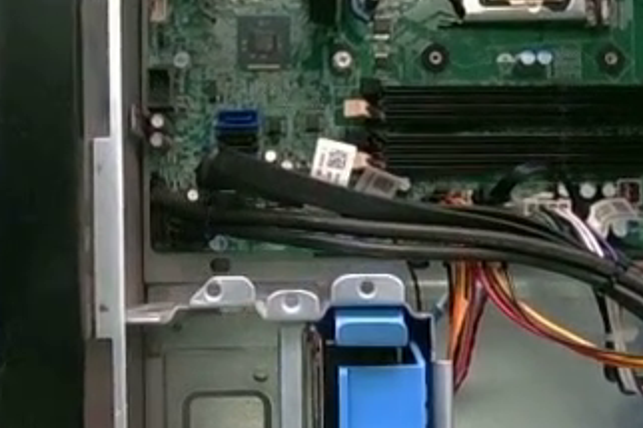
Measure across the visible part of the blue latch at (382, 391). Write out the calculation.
Physical span ≈ 2.1 cm
Edge pixels: (338, 394), (426, 390)
Span in pixels = √((426 - 338)² + (394 - 390)²) = 88 px
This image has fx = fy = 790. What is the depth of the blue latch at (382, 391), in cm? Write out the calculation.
Depth = focal length × physical span / span in pixels = 790 × 2.1 / 88 = 18.9 cm
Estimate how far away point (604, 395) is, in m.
0.348
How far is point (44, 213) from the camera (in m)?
0.168
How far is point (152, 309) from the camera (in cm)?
19.0
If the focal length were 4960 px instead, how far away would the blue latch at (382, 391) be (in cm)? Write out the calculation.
Depth = focal length × physical span / span in pixels = 4960 × 2.1 / 88 = 118.4 cm
